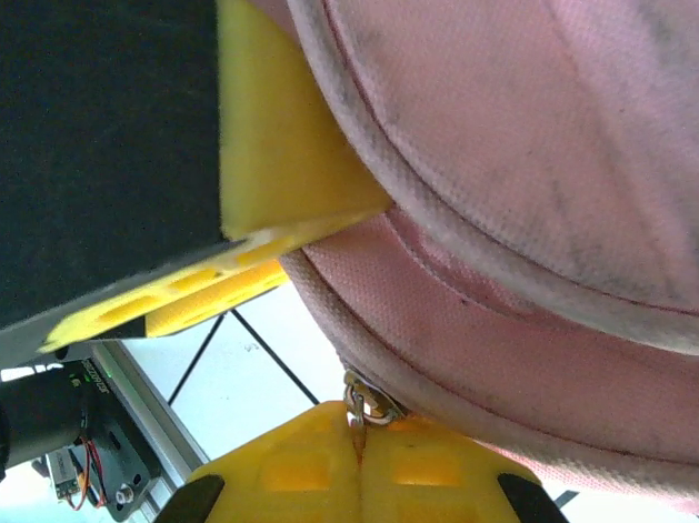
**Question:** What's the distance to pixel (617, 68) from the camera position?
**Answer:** The depth is 65 mm.

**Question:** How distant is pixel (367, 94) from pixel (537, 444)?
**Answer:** Approximately 56 mm.

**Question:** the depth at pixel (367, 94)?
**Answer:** I'd say 64 mm.

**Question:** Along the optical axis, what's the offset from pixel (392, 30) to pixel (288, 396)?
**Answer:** Depth difference is 200 mm.

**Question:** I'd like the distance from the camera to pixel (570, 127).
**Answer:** Looks like 66 mm.

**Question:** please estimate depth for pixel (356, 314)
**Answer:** Maybe 71 mm.

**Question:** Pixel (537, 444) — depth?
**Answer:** It's roughly 63 mm from the lens.

